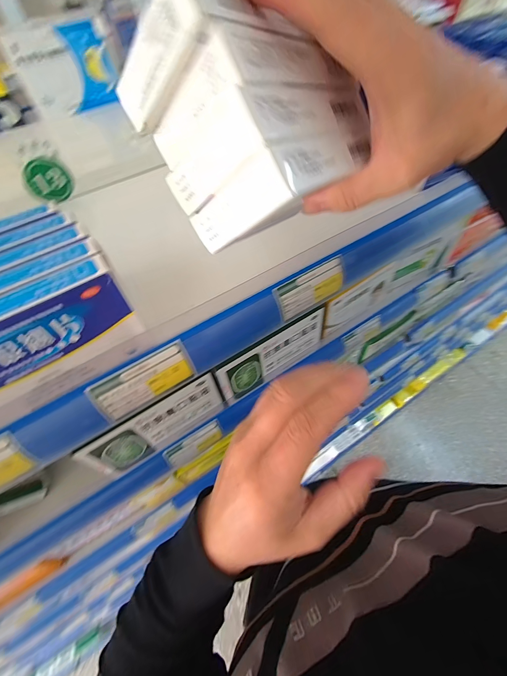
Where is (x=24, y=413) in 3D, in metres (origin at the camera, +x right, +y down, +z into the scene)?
(-0.148, 0.049, 0.191)

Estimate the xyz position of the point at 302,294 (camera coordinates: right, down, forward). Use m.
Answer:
(0.044, -0.039, 0.263)

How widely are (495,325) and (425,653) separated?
1.829 meters

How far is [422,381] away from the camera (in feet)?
4.220

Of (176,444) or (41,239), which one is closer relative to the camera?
(41,239)

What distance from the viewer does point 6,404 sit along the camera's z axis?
18.2cm

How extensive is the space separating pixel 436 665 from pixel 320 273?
1.378 ft

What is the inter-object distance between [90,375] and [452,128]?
274mm

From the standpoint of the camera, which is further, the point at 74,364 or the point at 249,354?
the point at 249,354

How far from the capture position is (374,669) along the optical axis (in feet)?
0.978

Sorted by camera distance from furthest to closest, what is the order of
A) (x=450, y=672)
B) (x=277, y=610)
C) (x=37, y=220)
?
(x=450, y=672) > (x=277, y=610) > (x=37, y=220)

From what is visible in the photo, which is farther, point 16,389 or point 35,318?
point 16,389

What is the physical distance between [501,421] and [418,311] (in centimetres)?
134.8

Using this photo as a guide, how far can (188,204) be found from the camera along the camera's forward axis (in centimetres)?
17.4

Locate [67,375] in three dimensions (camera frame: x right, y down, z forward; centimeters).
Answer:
(-12.2, 2.4, 19.2)

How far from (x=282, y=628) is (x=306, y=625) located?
0.070 ft

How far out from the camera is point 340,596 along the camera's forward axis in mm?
210

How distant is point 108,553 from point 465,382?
1.724m

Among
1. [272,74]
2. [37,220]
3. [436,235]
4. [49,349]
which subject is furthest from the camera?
[436,235]

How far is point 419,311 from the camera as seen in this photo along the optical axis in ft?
1.981

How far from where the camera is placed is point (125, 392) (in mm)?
216

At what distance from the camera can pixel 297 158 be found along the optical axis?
5.54 inches

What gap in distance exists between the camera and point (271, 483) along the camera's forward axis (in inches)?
6.19
